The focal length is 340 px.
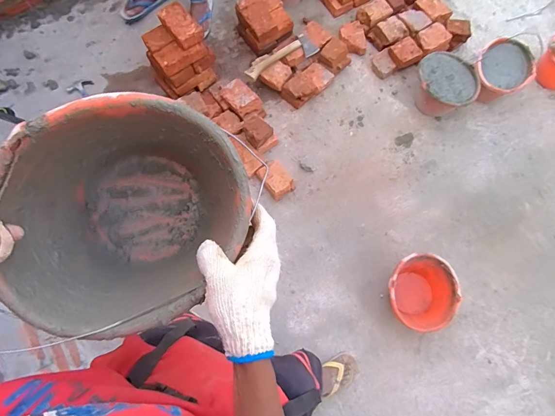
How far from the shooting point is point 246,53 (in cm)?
154.7

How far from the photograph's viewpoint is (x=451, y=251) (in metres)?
1.301

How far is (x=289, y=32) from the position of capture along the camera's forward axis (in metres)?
1.476

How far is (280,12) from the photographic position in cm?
145.5

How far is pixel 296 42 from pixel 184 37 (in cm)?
45.1

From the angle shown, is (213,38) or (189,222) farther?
(213,38)

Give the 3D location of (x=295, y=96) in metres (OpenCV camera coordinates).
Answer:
(0.072, -0.456, 1.397)

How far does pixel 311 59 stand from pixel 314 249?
0.793 meters

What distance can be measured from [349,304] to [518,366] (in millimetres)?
594

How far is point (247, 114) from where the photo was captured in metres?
1.399

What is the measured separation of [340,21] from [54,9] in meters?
1.357

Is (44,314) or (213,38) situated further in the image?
(213,38)

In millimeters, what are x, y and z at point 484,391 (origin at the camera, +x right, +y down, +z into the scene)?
(702, 620, 1159)

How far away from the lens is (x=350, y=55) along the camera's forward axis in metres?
1.481

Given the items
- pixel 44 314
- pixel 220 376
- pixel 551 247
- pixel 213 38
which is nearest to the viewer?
pixel 44 314

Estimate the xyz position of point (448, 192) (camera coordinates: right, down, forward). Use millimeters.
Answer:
(673, -60, 1343)

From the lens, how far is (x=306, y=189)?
1.387 metres

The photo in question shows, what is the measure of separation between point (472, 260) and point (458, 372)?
400 mm

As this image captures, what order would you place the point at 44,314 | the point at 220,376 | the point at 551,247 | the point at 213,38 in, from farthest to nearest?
the point at 213,38 → the point at 551,247 → the point at 220,376 → the point at 44,314

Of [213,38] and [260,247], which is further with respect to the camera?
[213,38]

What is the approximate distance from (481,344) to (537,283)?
0.982 feet

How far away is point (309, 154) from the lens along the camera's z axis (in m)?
1.420

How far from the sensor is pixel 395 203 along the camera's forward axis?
4.419 ft
